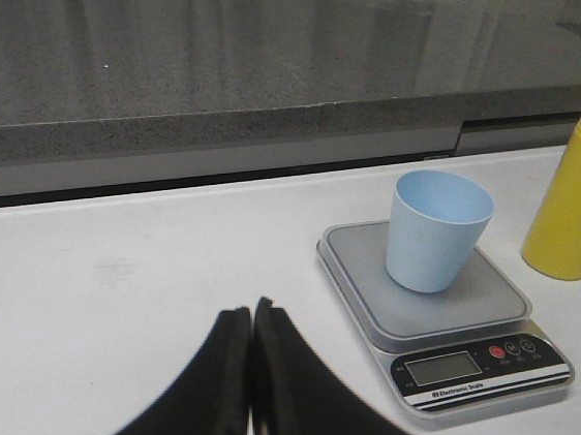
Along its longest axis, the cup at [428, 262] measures 10.1 cm.
